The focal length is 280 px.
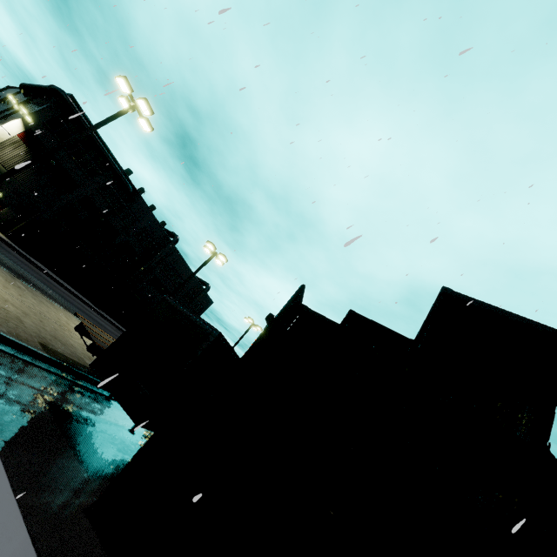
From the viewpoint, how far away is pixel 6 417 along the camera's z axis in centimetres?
562

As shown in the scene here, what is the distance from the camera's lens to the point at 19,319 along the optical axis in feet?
33.8

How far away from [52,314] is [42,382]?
884 centimetres

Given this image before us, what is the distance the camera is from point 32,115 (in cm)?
2834

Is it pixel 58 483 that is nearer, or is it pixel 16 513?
pixel 16 513

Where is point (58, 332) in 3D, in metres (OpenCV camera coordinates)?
(-10.26, 2.50, 13.01)

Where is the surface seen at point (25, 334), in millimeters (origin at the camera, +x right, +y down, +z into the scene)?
(-8603, 1910, 9477)

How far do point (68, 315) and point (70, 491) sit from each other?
16500 millimetres

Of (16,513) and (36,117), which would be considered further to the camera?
(36,117)

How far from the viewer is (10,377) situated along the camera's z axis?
23.0 feet

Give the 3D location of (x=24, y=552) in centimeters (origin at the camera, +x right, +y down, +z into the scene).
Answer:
(-329, 355, 361)

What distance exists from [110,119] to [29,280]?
47.8ft

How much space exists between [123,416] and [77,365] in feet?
8.66

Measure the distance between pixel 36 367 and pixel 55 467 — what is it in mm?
4638

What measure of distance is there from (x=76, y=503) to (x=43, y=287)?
921 inches

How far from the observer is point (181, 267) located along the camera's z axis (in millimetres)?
50969

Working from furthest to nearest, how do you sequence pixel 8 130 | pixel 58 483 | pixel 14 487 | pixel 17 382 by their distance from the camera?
pixel 8 130, pixel 17 382, pixel 58 483, pixel 14 487

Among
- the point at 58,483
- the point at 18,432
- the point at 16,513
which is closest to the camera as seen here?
the point at 16,513

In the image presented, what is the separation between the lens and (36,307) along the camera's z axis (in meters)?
13.8

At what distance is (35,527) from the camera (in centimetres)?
403

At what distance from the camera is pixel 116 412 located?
10.5 m

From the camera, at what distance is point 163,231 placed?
45.2 metres

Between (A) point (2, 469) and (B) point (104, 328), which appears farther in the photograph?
(B) point (104, 328)
